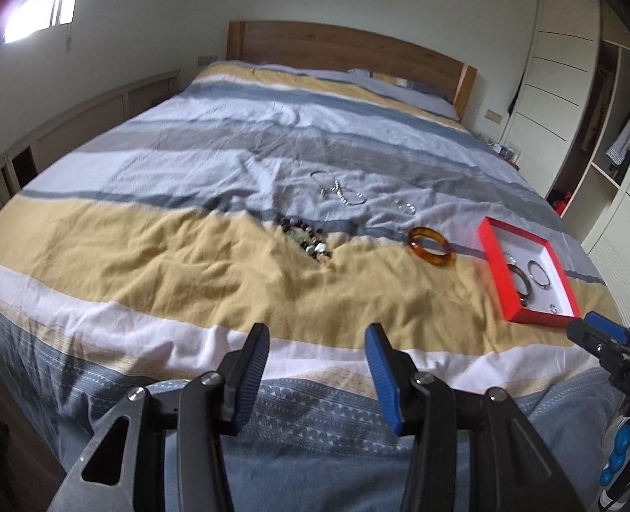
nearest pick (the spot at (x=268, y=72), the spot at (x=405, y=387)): The spot at (x=405, y=387)
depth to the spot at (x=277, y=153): 19.9 inches
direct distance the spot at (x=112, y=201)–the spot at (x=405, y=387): 18.1 inches
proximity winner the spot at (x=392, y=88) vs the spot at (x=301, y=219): The spot at (x=301, y=219)
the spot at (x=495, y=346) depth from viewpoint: 10.1 inches
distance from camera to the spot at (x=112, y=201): 12.7 inches
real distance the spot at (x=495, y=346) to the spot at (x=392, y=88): 63.5 inches
